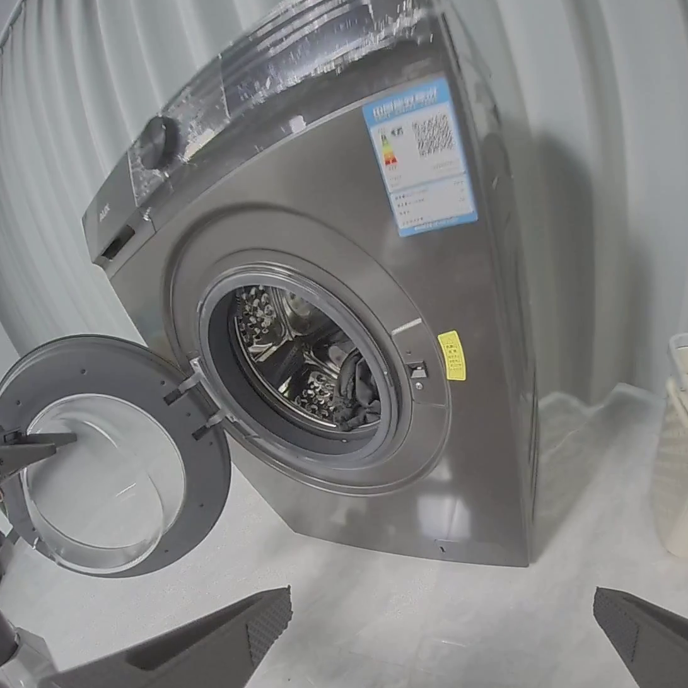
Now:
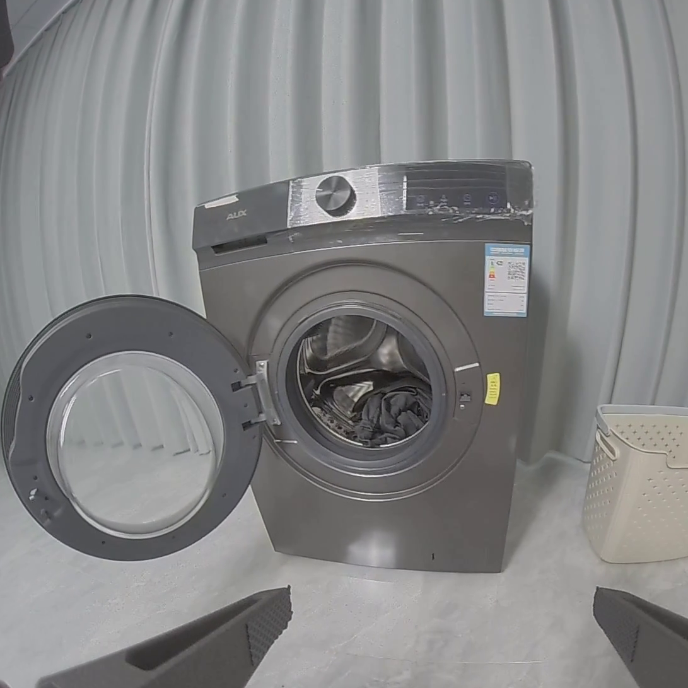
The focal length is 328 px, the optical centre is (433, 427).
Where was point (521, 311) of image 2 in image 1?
[464, 210]
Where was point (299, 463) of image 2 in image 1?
[276, 458]
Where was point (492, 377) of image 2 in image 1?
[447, 338]
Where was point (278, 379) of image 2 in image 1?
[214, 376]
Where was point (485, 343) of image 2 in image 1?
[417, 285]
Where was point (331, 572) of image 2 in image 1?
[346, 557]
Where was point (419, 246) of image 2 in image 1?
[270, 159]
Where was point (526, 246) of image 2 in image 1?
[440, 83]
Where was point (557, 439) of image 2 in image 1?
[627, 370]
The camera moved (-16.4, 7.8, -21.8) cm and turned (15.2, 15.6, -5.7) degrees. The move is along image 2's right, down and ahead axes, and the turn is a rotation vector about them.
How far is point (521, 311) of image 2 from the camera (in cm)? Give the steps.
Match in image 1: (464, 210)
Lens distortion: too large to triangulate
Estimated depth ≈ 48.1 cm
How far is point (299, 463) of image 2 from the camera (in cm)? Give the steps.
Match in image 1: (276, 458)
Lens distortion: too large to triangulate
Estimated depth ≈ 65.7 cm
